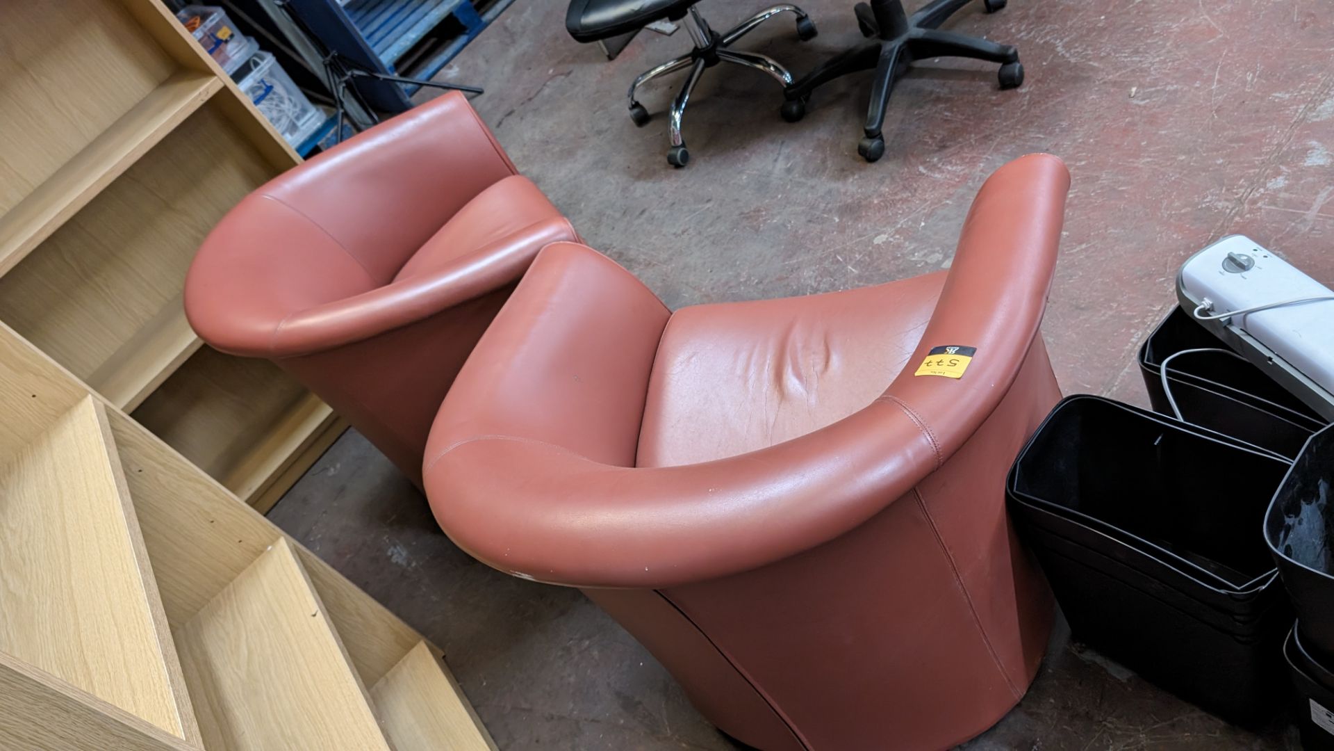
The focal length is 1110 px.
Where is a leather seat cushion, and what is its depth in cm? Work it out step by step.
Location: (775, 368)
Endpoints: (642, 426), (938, 295)
Span in the image = √((938 − 642)² + (426 − 295)²) = 324 px
Actual span ≈ 44.3 cm
Depth = focal length × actual span ÷ span in the image = 1110 × 44.3 ÷ 324 = 151.8 cm
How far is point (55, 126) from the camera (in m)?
2.131
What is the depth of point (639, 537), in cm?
108.8
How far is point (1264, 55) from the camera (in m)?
2.191
